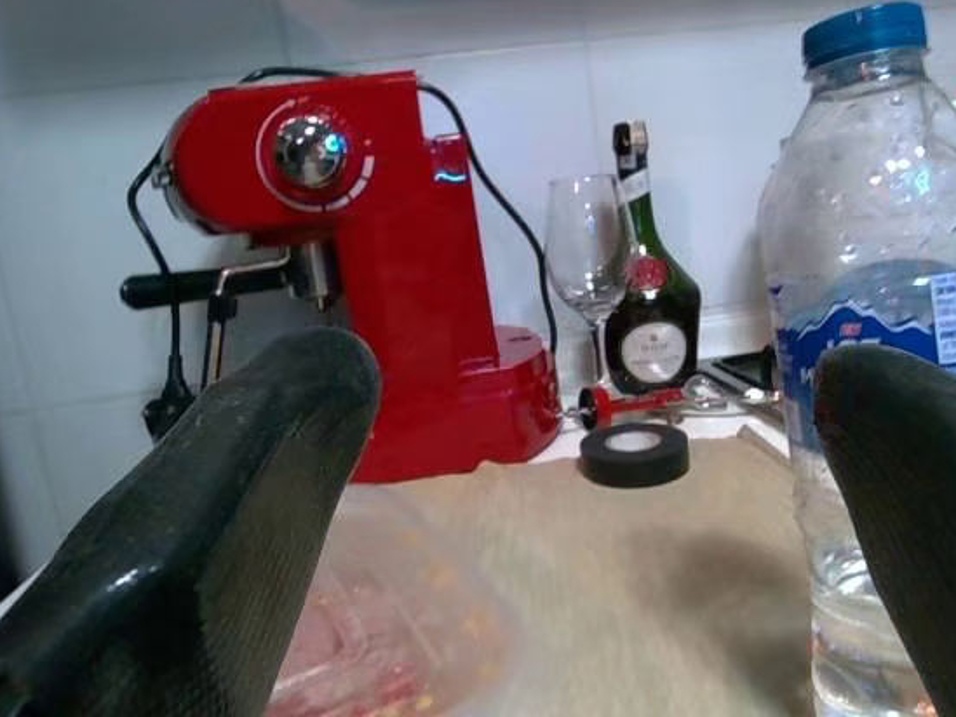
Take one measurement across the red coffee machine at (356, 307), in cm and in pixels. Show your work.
True size ≈ 27.8 cm
Opposite edges: (267, 85), (423, 475)
Size in the image = √((423 - 267)² + (475 - 85)²) = 420 px
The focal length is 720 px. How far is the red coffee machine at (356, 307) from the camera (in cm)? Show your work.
Depth = focal length · true size / size in the image = 720 · 27.8 / 420 = 47.7 cm
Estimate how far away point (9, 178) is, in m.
0.621
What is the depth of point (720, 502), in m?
0.397
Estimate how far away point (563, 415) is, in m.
0.569
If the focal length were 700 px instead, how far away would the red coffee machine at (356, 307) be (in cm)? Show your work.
Depth = focal length · true size / size in the image = 700 · 27.8 / 420 = 46.3 cm
